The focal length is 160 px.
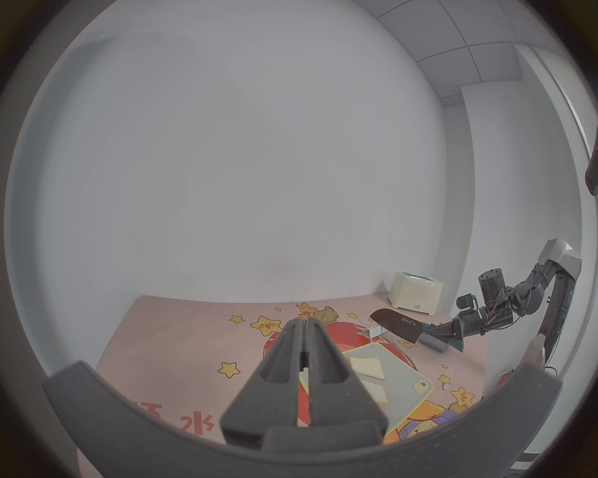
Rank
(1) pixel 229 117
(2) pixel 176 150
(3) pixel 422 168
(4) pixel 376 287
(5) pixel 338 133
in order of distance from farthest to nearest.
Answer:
(3) pixel 422 168
(4) pixel 376 287
(5) pixel 338 133
(1) pixel 229 117
(2) pixel 176 150

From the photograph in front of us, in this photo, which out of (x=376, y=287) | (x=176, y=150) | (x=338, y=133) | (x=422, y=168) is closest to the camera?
(x=176, y=150)

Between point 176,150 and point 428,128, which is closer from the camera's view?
point 176,150

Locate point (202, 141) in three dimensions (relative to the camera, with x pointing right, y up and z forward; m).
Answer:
(-0.255, 0.253, 0.348)

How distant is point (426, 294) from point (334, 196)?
602 millimetres

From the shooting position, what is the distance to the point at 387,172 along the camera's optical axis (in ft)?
2.323

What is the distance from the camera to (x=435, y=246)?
3.826 ft

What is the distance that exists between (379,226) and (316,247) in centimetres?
37.0

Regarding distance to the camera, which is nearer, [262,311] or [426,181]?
[262,311]

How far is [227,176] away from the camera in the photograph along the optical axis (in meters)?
0.398

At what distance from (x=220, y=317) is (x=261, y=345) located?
13.2 centimetres

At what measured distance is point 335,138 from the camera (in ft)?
1.773

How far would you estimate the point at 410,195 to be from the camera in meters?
0.837

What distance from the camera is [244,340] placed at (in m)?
0.307

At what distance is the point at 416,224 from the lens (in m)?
0.916

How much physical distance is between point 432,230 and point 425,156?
573 mm

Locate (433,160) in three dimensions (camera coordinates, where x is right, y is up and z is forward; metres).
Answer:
(1.039, 0.606, 0.972)

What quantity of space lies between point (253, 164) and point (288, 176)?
0.375 ft

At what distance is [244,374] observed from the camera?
222mm

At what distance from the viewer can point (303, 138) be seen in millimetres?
482

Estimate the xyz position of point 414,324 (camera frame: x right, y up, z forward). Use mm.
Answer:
(289, -217, 328)

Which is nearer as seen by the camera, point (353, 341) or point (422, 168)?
point (353, 341)

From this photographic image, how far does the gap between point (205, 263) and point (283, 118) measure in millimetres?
492
